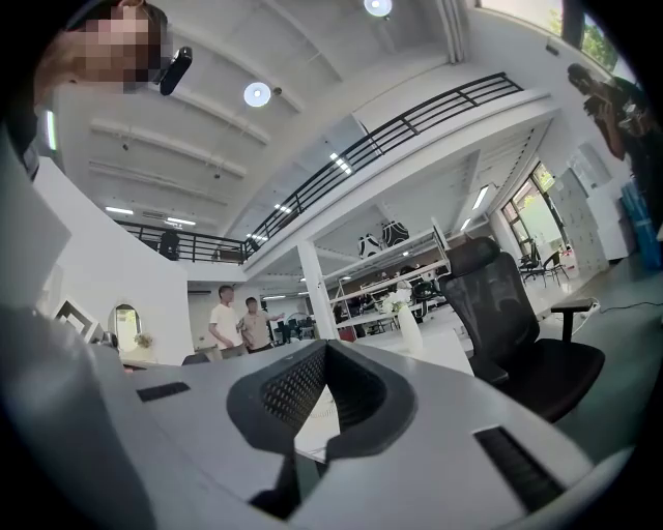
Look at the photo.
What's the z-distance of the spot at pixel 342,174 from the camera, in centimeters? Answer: I'd say 281.9 centimeters.
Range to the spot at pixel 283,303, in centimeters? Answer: Approximately 611.6 centimeters.
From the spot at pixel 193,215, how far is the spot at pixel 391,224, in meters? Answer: Just about 7.992 meters.
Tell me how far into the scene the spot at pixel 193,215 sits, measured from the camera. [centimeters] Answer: Close to 556.3 centimeters.
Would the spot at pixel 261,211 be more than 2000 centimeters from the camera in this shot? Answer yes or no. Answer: No.
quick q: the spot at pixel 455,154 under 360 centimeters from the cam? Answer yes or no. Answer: Yes.
